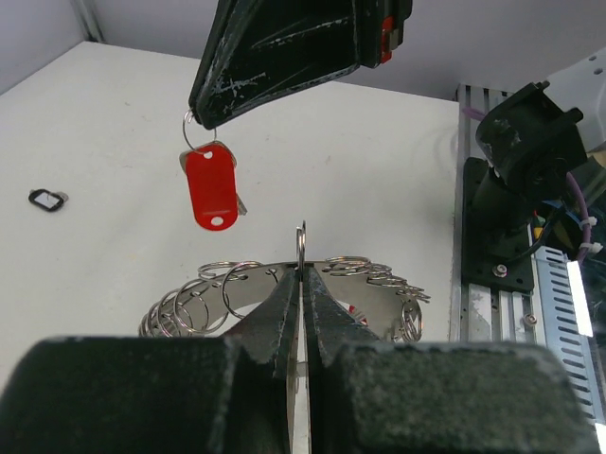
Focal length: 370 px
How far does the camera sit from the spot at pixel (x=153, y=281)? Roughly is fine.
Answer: It's 15 in away.
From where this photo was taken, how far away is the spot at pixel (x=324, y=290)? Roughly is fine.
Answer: About 5 in.
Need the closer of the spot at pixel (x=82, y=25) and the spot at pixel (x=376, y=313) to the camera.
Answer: It's the spot at pixel (x=376, y=313).
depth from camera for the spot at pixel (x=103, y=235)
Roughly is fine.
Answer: The depth is 16 in.
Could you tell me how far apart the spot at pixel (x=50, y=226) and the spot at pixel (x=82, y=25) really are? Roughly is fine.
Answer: roughly 21 in
